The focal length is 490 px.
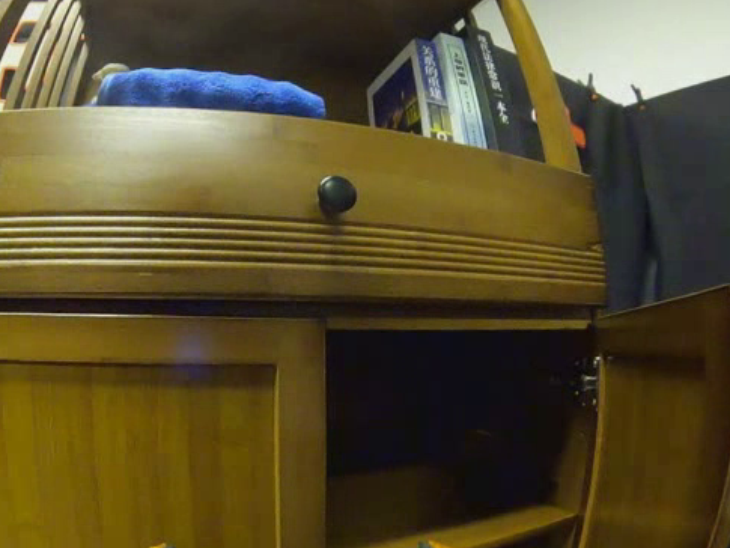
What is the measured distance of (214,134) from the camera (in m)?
0.300

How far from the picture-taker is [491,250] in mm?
365

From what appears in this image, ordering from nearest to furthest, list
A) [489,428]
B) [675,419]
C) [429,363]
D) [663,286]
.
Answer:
[675,419]
[489,428]
[429,363]
[663,286]

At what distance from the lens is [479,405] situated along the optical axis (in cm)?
55.7

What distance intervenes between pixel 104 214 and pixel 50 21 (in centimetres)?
39.3

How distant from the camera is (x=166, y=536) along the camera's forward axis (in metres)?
0.241

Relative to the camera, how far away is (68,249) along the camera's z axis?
0.802 feet

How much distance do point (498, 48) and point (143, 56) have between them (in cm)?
54.3

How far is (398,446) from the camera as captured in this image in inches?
24.94

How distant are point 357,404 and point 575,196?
40.5 centimetres

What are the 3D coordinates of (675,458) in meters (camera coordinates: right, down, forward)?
(0.255, 0.153, 0.299)

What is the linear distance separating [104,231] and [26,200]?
5.9 centimetres

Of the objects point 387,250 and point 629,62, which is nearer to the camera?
point 387,250

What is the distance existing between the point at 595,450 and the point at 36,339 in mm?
454

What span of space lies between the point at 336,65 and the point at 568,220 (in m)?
0.549

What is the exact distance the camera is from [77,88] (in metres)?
0.598

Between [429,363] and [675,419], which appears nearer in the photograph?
[675,419]

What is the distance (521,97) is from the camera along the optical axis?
1.892 feet

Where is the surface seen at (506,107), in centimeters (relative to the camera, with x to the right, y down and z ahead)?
(17.9, -23.5, 54.8)

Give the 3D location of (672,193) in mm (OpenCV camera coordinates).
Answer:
(860, -278, 1131)

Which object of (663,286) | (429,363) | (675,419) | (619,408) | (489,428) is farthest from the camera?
(663,286)

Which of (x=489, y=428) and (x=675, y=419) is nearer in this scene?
(x=675, y=419)

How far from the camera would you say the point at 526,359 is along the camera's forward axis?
48.8 centimetres
